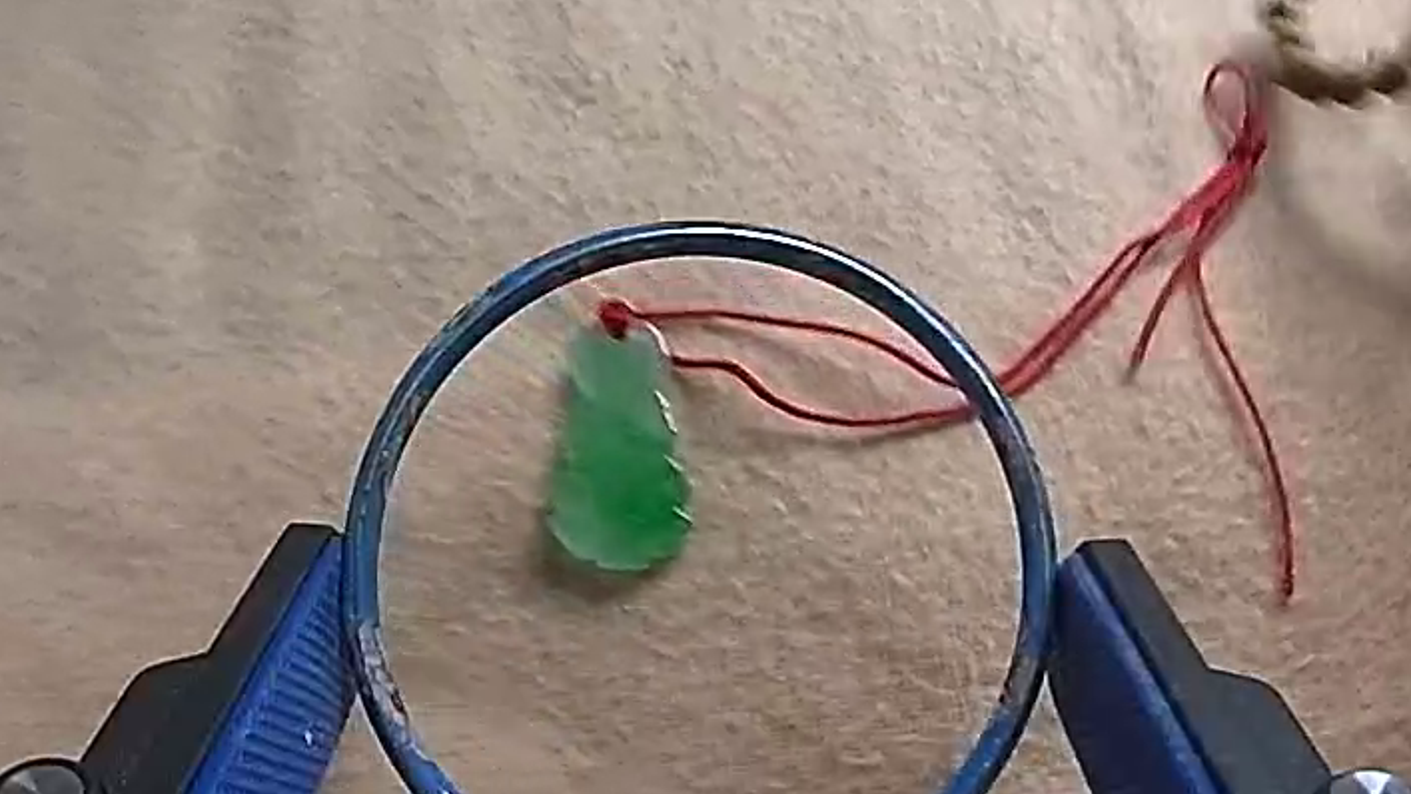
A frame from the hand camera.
Operator: What is the real-world size of the green jade pendant at its longest? Roughly is fine.
Robot: I'd guess 1 inch.
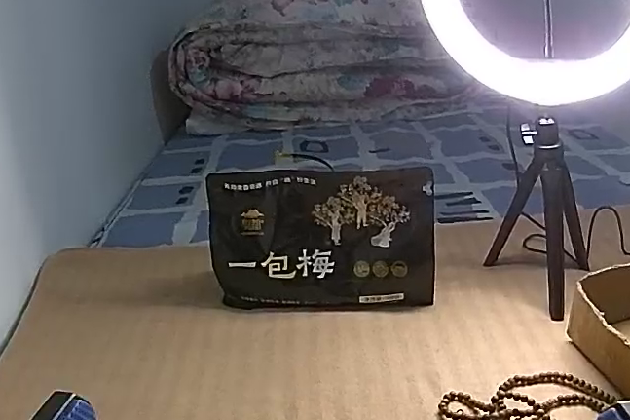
Operator: What is the real-world size of the black snack bag at its longest? Roughly is fine.
Robot: I'd guess 9 inches.
